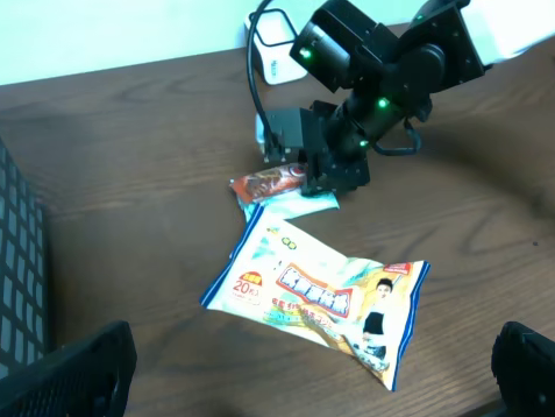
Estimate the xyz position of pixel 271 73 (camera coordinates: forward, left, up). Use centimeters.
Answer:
(67.4, 0.9, 23.8)

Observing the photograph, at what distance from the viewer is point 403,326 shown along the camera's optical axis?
378mm

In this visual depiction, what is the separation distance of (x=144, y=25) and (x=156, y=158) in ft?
0.939

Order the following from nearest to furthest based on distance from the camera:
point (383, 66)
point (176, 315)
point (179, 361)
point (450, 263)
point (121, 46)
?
point (383, 66)
point (179, 361)
point (176, 315)
point (450, 263)
point (121, 46)

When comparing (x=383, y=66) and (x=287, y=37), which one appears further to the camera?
(x=287, y=37)

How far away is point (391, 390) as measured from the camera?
369 mm

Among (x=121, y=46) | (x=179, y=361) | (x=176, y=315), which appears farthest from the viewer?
(x=121, y=46)

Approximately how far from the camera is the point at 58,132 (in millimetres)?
612

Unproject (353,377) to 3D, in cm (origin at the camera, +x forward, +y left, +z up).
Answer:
(37.8, -7.7, -17.2)

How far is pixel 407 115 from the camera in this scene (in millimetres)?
356

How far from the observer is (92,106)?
652mm

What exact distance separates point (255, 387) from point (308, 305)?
0.095 metres

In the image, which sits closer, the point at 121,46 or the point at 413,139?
the point at 413,139

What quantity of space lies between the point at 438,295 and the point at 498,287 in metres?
0.079

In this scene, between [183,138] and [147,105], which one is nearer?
[183,138]

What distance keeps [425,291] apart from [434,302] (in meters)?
0.016

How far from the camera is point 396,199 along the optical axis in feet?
1.716

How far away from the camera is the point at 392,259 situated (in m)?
0.463

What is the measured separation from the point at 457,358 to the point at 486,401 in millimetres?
47

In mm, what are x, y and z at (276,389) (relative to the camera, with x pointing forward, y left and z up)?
(373, 1, -179)

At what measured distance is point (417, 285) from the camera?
1.276 feet

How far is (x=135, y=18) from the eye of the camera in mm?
681

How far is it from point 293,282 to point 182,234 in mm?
166
